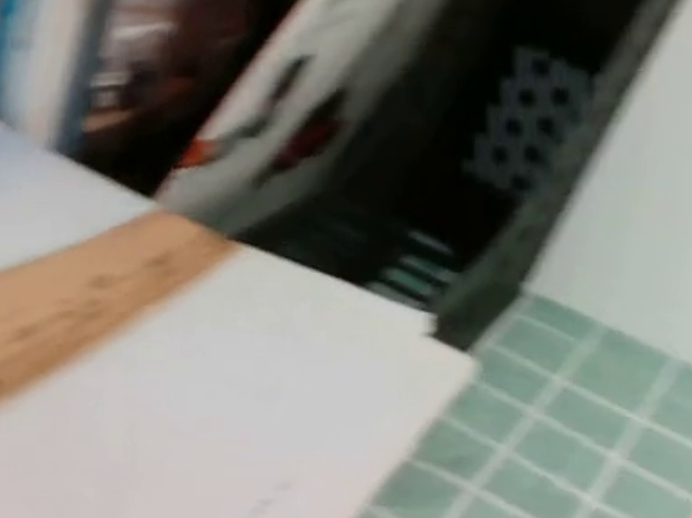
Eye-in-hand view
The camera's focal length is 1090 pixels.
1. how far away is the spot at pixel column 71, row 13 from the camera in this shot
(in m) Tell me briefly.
Roughly 0.395 m.
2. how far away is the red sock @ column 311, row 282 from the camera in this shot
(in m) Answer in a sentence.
I don't see the red sock anywhere in the frame.
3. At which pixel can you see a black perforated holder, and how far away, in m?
column 580, row 89, 0.548 m
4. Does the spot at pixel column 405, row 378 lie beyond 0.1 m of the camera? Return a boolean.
true
